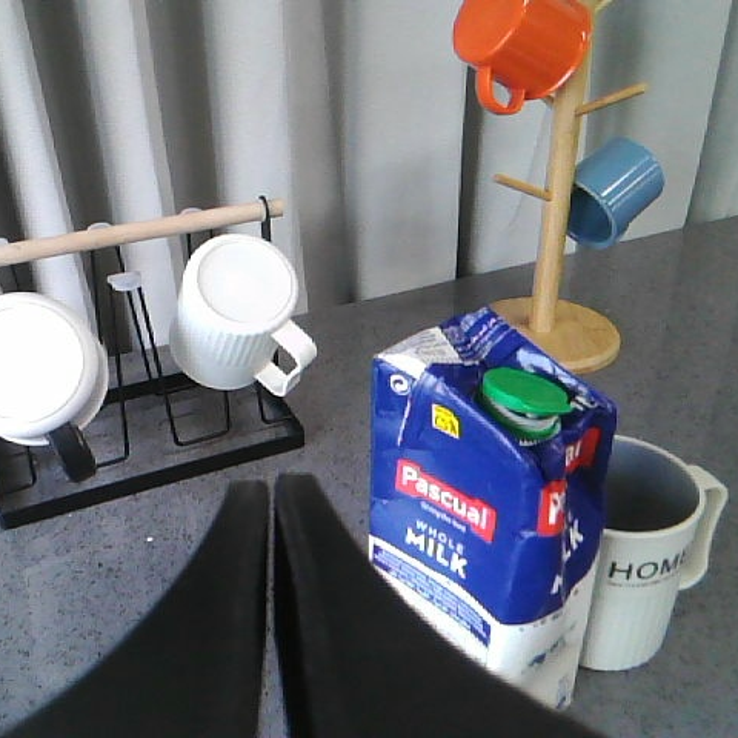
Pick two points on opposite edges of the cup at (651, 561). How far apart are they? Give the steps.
Actual size ≈ 10.9 cm
Edge pixels: (630, 667), (673, 456)
Size in pixels = √((673 - 630)² + (667 - 456)²) = 215 px
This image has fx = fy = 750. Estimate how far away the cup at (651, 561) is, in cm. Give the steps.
Distance from the camera = focal length × actual size / size in pixels = 750 × 10.9 / 215 = 38.0 cm
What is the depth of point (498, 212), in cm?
80.7
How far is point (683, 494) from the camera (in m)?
0.373
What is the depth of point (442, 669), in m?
0.067
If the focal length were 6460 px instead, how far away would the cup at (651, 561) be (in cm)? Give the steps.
Distance from the camera = focal length × actual size / size in pixels = 6460 × 10.9 / 215 = 327.5 cm
